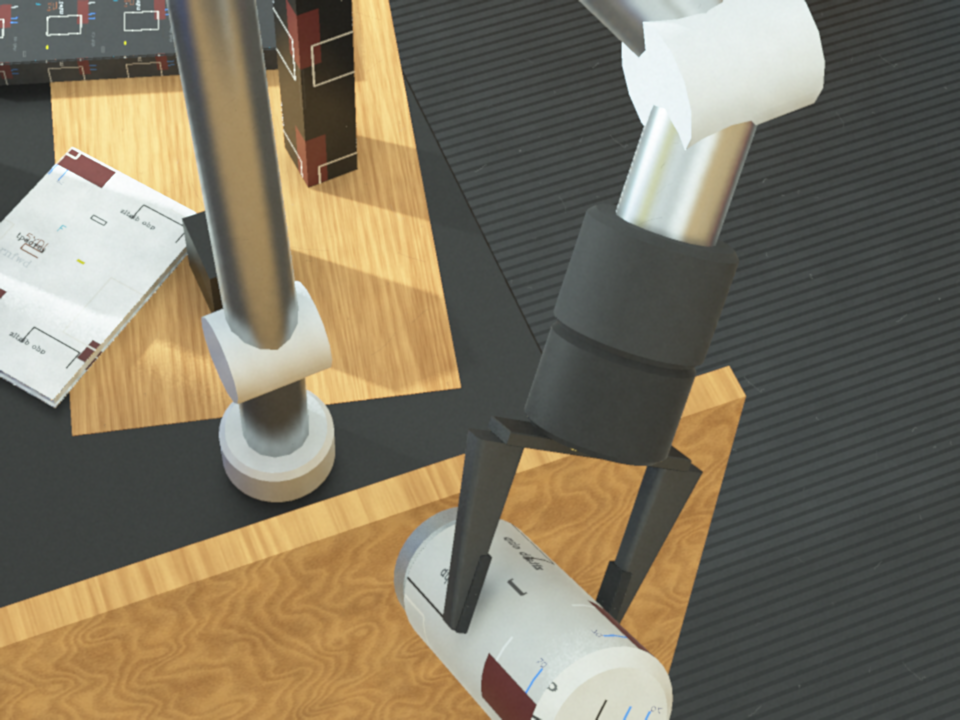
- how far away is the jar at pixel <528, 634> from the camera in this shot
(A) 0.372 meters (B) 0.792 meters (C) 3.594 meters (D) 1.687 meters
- (B)
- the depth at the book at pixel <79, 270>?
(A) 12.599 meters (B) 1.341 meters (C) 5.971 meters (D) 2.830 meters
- (B)
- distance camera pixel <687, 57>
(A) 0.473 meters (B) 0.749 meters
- (B)
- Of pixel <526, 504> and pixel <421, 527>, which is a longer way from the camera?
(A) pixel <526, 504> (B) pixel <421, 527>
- (A)
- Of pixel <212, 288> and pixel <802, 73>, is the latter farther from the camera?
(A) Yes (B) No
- (B)
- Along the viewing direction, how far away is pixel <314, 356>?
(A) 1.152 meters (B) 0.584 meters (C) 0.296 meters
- (A)
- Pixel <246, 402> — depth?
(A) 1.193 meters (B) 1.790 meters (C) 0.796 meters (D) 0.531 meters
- (A)
